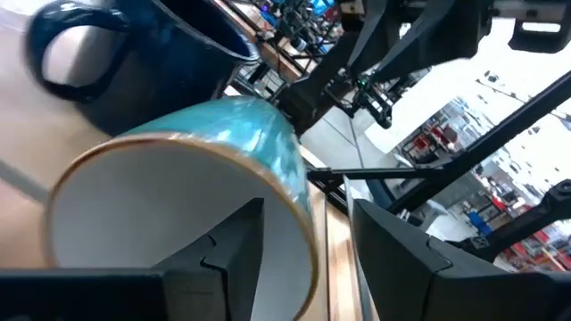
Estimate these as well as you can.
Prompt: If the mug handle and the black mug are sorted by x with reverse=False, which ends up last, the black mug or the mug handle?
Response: the black mug

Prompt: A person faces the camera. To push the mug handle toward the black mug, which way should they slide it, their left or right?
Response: left

